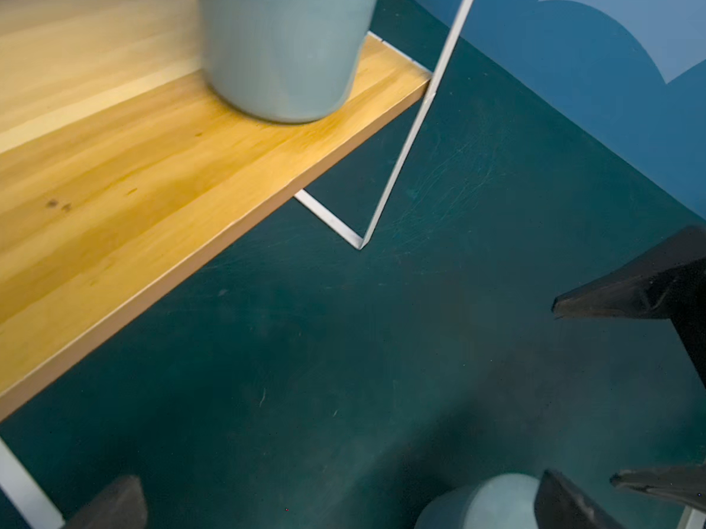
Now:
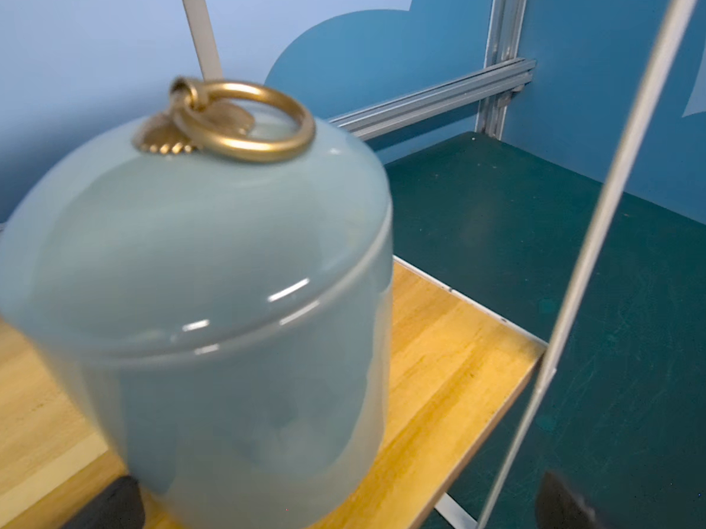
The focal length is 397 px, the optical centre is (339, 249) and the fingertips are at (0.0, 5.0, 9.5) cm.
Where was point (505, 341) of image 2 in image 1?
[411, 70]
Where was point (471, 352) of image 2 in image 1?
[393, 71]
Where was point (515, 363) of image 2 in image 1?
[415, 80]
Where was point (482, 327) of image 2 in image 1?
[400, 62]
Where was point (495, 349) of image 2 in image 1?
[406, 72]
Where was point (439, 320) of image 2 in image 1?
[376, 53]
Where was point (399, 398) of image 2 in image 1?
[355, 80]
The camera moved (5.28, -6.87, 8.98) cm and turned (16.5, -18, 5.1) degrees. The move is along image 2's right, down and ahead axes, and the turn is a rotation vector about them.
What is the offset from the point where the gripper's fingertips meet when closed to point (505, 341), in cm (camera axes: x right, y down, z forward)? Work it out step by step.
Match in image 1: (411, 70)
Lens distortion: small, but non-square pixels can throw off triangulation
Estimated depth ≈ 14.1 cm
Right of the camera ≈ 5.9 cm
Down from the camera ≈ 3.0 cm
Offset = (right, down, depth) − fingertips = (5.9, 3.0, 14.1) − (0.0, 5.0, 9.5) = (5.9, -2.0, 4.6) cm
Between the fingers? no
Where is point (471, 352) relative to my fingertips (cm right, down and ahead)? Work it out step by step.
Match in image 1: (393, 71)
Lens distortion: small, but non-square pixels can throw off triangulation
Estimated depth ≈ 13.9 cm
Right of the camera ≈ 4.6 cm
Down from the camera ≈ 3.4 cm
Offset = (right, down, depth) − fingertips = (4.6, 3.4, 13.9) − (0.0, 5.0, 9.5) = (4.6, -1.6, 4.4) cm
Between the fingers? no
